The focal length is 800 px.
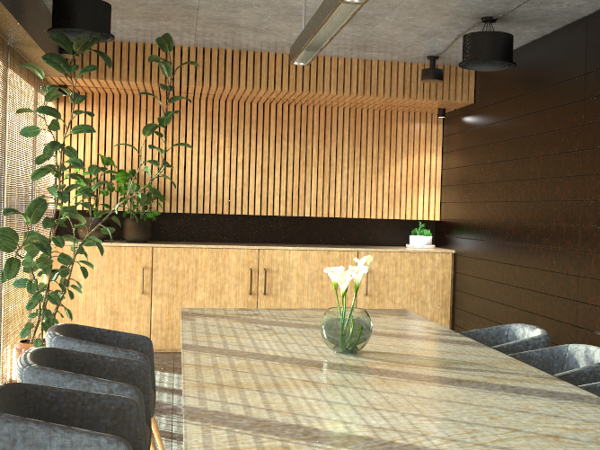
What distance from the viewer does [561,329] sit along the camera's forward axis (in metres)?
7.09

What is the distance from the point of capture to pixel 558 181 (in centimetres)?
723

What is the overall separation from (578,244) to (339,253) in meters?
3.53

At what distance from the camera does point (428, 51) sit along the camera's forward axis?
8.63 meters

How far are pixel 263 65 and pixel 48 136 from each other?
2.57m

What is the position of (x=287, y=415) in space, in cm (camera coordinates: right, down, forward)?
(-5, 73, 307)

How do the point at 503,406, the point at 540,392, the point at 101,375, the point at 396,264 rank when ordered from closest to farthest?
the point at 503,406 → the point at 540,392 → the point at 101,375 → the point at 396,264

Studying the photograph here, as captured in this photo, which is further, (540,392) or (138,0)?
(138,0)

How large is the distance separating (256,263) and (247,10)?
340 cm

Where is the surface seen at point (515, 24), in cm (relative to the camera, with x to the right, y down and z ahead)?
(199, -185, 725)

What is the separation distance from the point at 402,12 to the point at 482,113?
2548mm

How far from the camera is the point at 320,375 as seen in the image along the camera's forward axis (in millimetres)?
3834

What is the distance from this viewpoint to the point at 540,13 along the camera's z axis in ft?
22.4

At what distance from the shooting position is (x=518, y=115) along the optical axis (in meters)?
8.14

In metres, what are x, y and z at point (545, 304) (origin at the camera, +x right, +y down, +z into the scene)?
(2.33, 0.75, 7.42)

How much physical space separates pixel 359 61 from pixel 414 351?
211 inches

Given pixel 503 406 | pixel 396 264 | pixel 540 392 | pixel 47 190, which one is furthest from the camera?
pixel 396 264

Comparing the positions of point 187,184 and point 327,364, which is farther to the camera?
point 187,184

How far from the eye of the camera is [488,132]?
8.96 m

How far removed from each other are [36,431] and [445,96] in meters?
7.23

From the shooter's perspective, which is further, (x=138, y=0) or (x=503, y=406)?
(x=138, y=0)

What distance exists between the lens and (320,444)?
2698mm

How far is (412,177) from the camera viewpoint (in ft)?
34.5
